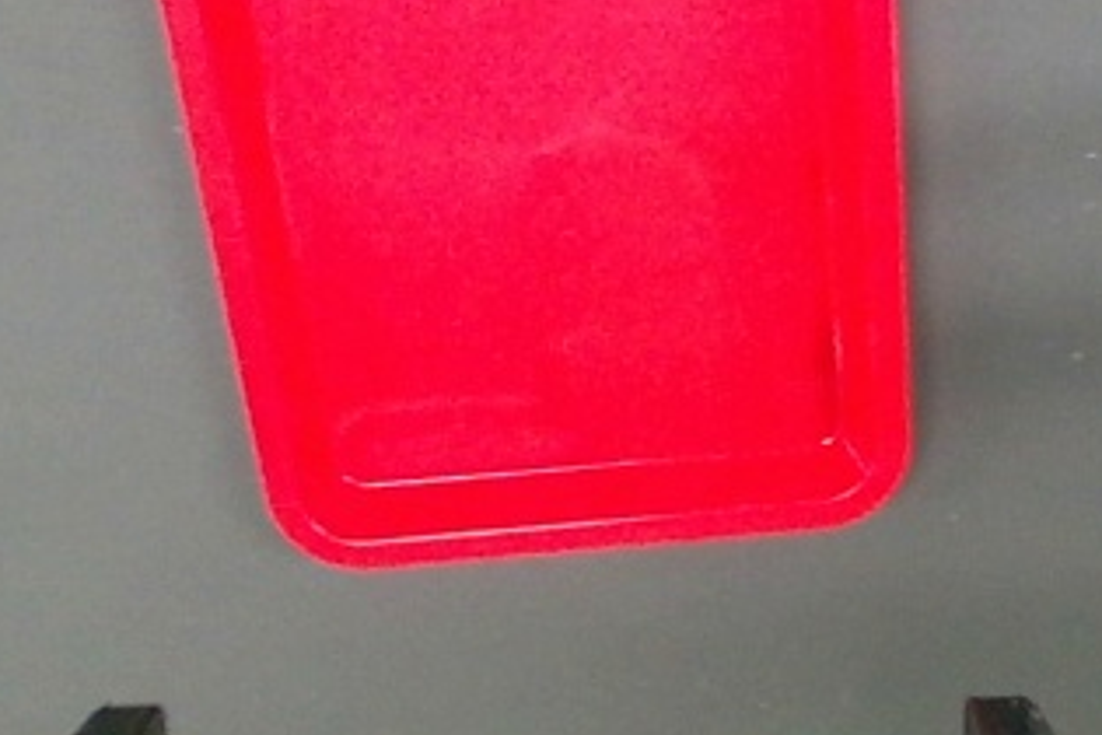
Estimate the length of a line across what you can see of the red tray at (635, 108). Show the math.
True span ≈ 27.1 cm
Opposite edges: (193, 153), (896, 82)
Span in pixels = √((896 - 193)² + (153 - 82)²) = 707 px
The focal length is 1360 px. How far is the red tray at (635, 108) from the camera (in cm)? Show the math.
Distance from the camera = focal length · true span / span in pixels = 1360 · 27.1 / 707 = 52.1 cm
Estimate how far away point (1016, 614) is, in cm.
61.2
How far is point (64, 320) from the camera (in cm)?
56.3
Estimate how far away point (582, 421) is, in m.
0.578
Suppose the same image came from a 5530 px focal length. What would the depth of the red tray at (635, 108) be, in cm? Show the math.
Distance from the camera = focal length · true span / span in pixels = 5530 · 27.1 / 707 = 212.0 cm
